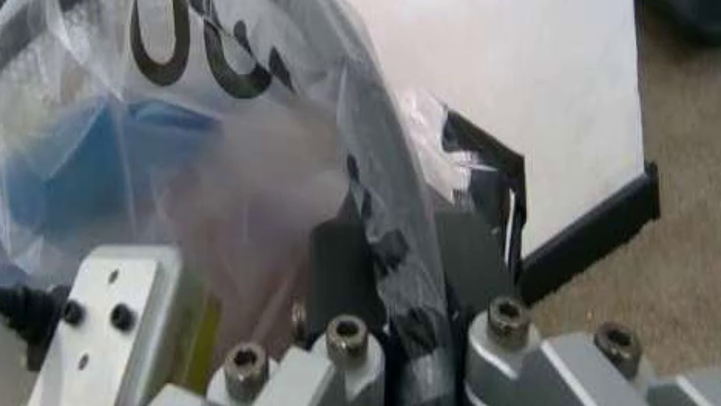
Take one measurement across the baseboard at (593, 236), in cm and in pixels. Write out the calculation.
True size ≈ 5.0 cm
Endpoints: (579, 218), (606, 253)
Size in pixels = sqrt((606 - 579)^2 + (253 - 218)^2) = 44 px
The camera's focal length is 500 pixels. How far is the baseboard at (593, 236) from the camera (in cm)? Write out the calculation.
Distance from the camera = focal length * true size / size in pixels = 500 * 5.0 / 44 = 56.8 cm
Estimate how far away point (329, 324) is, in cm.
9.3
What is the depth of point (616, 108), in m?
0.519
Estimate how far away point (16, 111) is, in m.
0.162
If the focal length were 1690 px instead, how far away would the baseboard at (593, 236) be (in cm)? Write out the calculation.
Distance from the camera = focal length * true size / size in pixels = 1690 * 5.0 / 44 = 192.0 cm
